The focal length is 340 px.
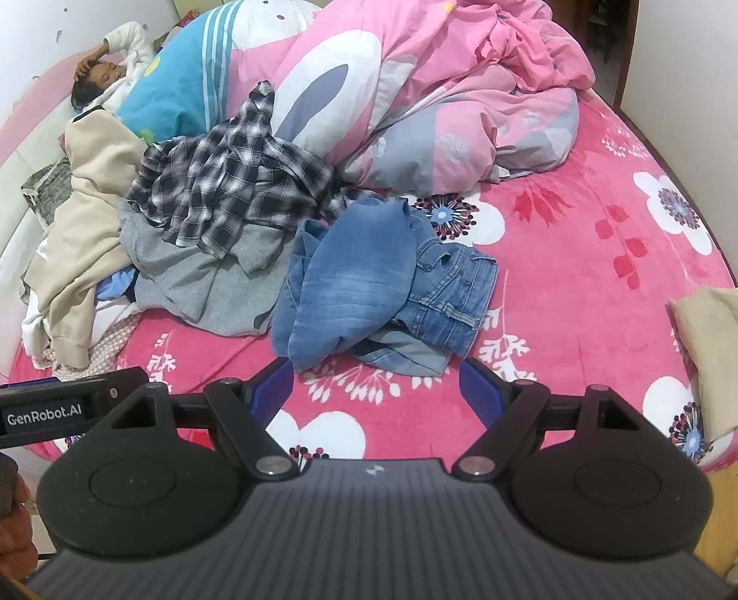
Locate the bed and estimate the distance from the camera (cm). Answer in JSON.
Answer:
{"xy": [576, 258], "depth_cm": 54.4}

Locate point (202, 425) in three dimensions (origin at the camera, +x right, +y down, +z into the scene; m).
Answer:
(-0.047, 0.036, 0.081)

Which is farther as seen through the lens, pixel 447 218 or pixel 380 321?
pixel 447 218

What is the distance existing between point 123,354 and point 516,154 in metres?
0.923

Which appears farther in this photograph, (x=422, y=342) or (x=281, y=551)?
(x=422, y=342)

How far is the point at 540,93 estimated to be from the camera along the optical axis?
712 millimetres

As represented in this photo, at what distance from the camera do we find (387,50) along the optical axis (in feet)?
1.802

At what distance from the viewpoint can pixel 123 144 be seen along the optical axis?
23.16 inches

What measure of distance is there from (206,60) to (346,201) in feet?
1.613

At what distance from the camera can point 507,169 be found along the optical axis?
657 millimetres

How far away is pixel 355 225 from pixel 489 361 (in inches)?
11.45

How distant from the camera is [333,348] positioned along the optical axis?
460 mm

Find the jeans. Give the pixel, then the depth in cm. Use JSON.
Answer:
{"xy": [382, 286], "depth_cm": 47.6}

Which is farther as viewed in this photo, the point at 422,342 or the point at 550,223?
the point at 550,223

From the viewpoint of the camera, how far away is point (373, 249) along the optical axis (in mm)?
509

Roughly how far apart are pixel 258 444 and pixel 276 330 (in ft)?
1.545

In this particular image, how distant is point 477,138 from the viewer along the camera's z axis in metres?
0.581

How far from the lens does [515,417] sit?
7.4cm

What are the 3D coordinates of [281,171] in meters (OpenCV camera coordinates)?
(-0.170, -0.222, 0.582)
